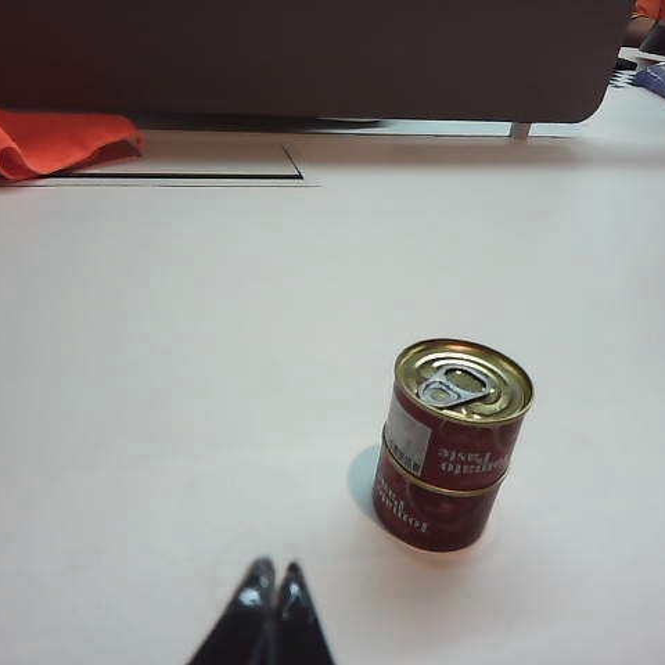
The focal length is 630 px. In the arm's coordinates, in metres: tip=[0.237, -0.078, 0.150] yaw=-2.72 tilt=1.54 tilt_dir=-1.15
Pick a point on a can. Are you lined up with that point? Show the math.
Can: pixel (460, 395)
Spot straight below the gripper: below the image
Error right in the image ≈ 0.061 m
Error up in the image ≈ 0.133 m
Image right, in the arm's axes = (cos(yaw), sin(yaw)) = (cos(-2.72), sin(-2.72)) = (-0.912, -0.409)
Image up, in the arm's axes = (-sin(yaw), cos(yaw)) = (0.409, -0.912)
Move = error right · image right + error up · image up = 0.061 · (-0.912, -0.409) + 0.133 · (0.409, -0.912) = (-0.001, -0.146) m
New position = tip + move = (0.237, -0.078) + (-0.001, -0.146) = (0.236, -0.224) m
Distance to move = √((-0.001)² + (-0.146)²) = 0.146 m
Lined up (within 0.02 m)? 0.146 ≥ 0.02, so no
